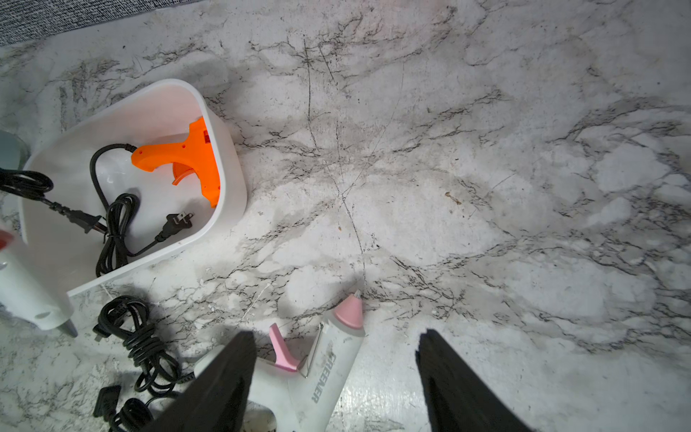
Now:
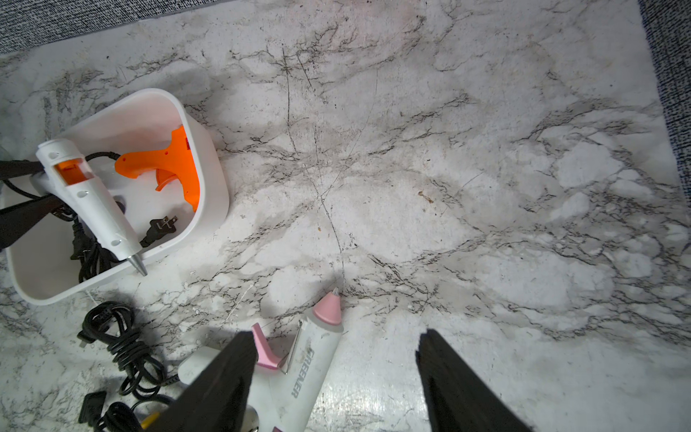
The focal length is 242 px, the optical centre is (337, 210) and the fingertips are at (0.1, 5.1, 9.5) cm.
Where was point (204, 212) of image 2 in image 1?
[224, 207]
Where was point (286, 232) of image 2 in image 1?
[305, 231]
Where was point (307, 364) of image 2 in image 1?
[328, 369]
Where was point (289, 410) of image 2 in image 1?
[309, 415]
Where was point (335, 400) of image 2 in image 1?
[354, 405]
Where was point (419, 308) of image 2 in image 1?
[444, 314]
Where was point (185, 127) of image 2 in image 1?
[206, 119]
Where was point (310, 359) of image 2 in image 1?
[332, 363]
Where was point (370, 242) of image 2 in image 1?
[393, 243]
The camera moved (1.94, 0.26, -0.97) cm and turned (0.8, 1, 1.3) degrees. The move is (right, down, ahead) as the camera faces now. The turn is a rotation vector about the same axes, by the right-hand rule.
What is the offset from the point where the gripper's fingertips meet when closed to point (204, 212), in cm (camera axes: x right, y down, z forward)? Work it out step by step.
Same point in image 1: (224, 207)
Lens distortion: small
With the camera's turn undone = (224, 207) rotated by (-0.8, -1, -1.3) degrees = (219, 213)
Shift in x = 219 - 204 = 15 px
Pixels from centre = 219 - 337 = -118 px
Depth = (focal length * move right - pixels from centre * move ahead) / shift = (242 * 1.94 - (-118) * (-0.97)) / 15 = (469.48 - 114.46) / 15 = 355.02 / 15 = 23.7 cm
Right of the camera = (x - centre x) * depth / focal length = (204 - 337) * 23.7 / 242 = -13.0 cm
Down from the camera = (y - centre y) * depth / focal length = (212 - 210) * 23.7 / 242 = 0.2 cm
Offset = (right, down, depth) - fingertips = (-13.0, 0.2, 23.7) - (0.1, 5.1, 9.5) = (-13.1, -4.9, 14.2) cm
Between the fingers? no
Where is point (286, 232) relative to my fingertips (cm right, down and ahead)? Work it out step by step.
Same point in image 1: (305, 231)
Lens distortion: small
With the camera's turn undone = (305, 231) rotated by (-0.8, -1, -1.3) degrees = (301, 235)
Shift in x = 301 - 286 = 15 px
Pixels from centre = 301 - 337 = -36 px
Depth = (focal length * move right - pixels from centre * move ahead) / shift = (242 * 1.94 - (-36) * (-0.97)) / 15 = (469.48 - 34.92) / 15 = 434.56 / 15 = 29.0 cm
Right of the camera: about -6.0 cm
Down from the camera: about 2.5 cm
Offset = (right, down, depth) - fingertips = (-6.0, 2.5, 29.0) - (0.1, 5.1, 9.5) = (-6.1, -2.6, 19.5) cm
Between the fingers? no
